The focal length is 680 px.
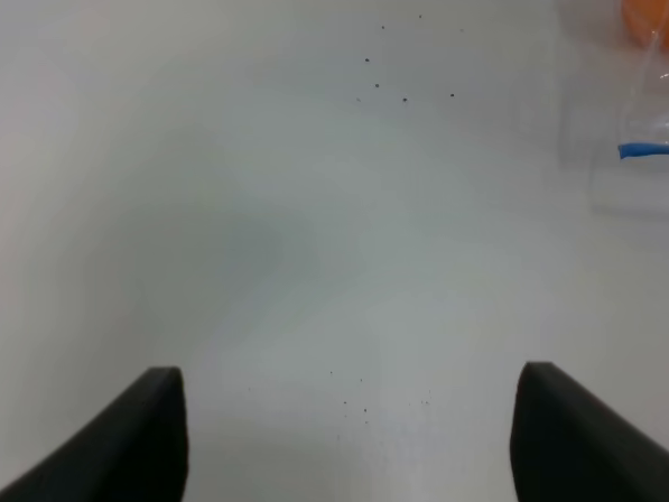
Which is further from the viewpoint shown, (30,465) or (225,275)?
(225,275)

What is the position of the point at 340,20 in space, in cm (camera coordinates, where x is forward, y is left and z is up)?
(51.9, -0.4, 17.5)

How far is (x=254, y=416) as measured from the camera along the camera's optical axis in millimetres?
364

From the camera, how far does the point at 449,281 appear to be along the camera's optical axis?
40.4 cm

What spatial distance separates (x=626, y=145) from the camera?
45.5 cm

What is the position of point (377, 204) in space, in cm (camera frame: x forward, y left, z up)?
(43.2, -2.7, 3.0)

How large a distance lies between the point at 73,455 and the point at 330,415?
28.3 cm

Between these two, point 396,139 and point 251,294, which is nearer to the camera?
point 251,294

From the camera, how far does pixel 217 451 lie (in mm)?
355

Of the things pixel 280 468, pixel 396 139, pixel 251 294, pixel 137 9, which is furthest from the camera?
pixel 137 9

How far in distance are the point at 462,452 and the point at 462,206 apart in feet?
0.50

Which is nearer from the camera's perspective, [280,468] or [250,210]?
[280,468]

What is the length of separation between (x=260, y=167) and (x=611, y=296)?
22.9 centimetres

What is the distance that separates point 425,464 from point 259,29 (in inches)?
13.27

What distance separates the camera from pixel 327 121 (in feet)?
1.53

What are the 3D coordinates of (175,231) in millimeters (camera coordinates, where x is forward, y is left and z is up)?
(424, 99, 12)

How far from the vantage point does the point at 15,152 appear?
45.6 centimetres

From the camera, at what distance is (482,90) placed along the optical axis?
48.1 centimetres

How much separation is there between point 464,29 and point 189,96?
0.21 metres

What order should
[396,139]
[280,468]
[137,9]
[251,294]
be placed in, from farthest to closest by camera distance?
1. [137,9]
2. [396,139]
3. [251,294]
4. [280,468]

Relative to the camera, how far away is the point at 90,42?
509 mm

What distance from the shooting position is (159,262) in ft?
1.35

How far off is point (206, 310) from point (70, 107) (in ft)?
0.63
